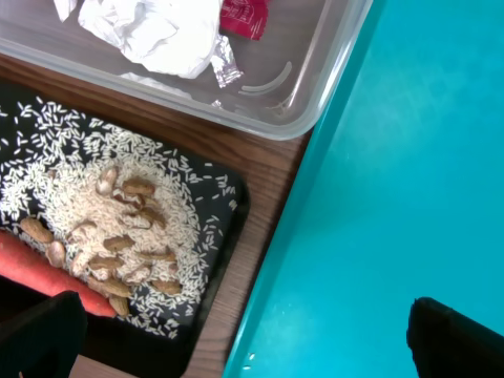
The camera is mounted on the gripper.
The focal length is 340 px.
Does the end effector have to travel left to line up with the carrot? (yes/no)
yes
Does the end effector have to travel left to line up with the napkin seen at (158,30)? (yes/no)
yes
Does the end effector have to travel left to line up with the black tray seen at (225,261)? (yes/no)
yes
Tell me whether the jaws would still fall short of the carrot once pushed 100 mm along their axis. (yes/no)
yes
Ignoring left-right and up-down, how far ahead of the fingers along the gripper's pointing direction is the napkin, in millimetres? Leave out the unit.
149
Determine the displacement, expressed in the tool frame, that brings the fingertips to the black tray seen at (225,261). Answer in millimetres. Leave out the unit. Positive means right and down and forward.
[-19, 106, 157]
